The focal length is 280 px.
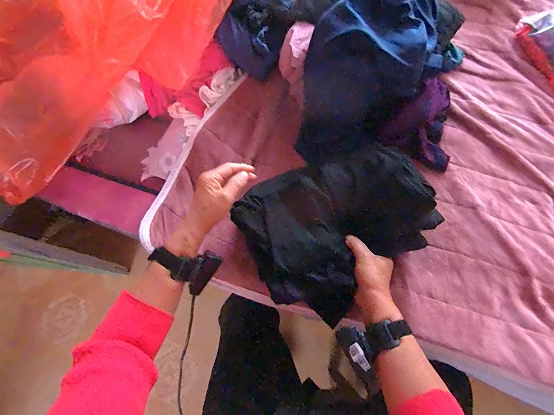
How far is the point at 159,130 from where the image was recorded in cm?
73.3

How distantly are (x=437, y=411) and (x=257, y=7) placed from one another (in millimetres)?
767

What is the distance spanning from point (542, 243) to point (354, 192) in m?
0.364

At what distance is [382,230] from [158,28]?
0.620 m

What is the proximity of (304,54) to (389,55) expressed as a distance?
0.574 ft

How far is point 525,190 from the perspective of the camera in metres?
0.561

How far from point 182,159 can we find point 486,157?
64.5 cm

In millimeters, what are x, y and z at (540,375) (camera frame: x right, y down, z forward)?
(401, 256, 421)

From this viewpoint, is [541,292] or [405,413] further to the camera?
[541,292]

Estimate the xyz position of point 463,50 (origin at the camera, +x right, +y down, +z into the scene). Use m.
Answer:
(0.468, -0.396, 0.696)

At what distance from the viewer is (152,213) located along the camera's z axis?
561mm

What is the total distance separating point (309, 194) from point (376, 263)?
0.515 ft

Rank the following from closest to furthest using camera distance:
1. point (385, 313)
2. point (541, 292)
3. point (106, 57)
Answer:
1. point (385, 313)
2. point (541, 292)
3. point (106, 57)

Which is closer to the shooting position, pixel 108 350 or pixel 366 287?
pixel 108 350

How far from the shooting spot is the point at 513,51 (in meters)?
0.677

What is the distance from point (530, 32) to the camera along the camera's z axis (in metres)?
0.674

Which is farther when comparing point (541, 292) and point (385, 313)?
point (541, 292)

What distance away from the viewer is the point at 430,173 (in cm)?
57.3

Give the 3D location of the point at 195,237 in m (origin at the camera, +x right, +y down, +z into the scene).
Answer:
(-0.121, 0.045, 0.412)

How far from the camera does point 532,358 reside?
1.404 feet

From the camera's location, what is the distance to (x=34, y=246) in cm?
77.8

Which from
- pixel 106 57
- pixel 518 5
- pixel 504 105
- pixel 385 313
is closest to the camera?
pixel 385 313

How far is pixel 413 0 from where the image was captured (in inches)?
19.84
